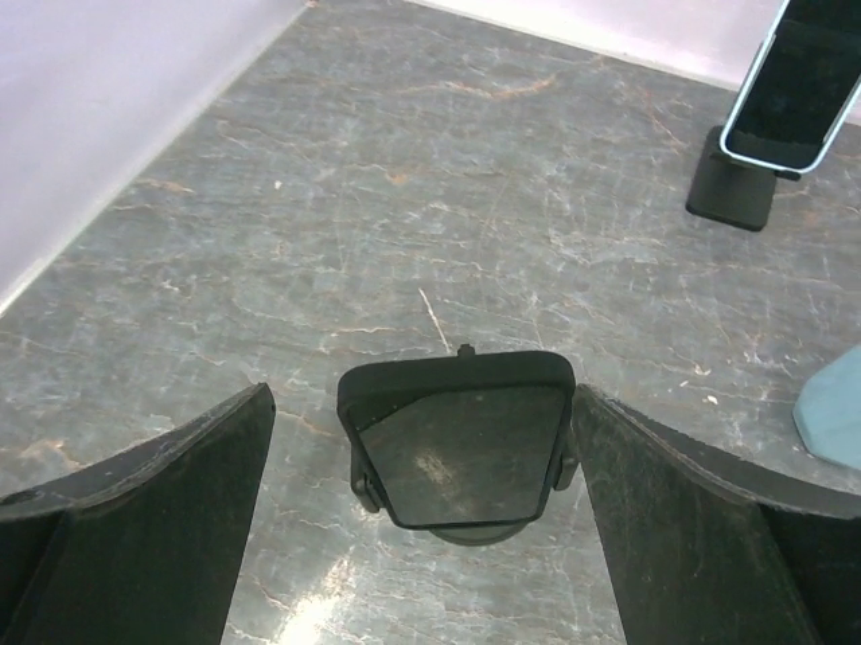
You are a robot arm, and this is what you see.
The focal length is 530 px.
the light blue cup left/right from fingers (inches; positive means right) = +10.4
estimated depth of the light blue cup (inches) = 13.5
